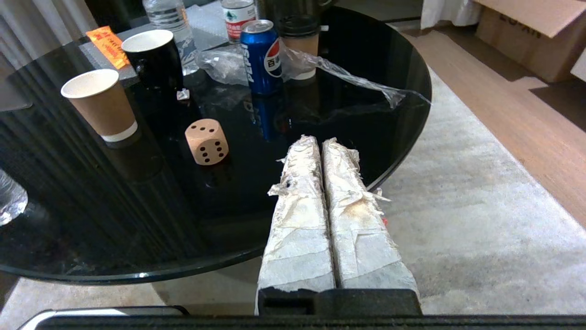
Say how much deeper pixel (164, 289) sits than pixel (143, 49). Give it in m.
0.252
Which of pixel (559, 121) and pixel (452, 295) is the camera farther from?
pixel (559, 121)
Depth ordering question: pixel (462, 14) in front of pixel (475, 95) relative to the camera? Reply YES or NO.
NO
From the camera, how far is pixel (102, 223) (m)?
0.374
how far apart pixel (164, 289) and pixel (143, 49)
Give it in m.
0.580
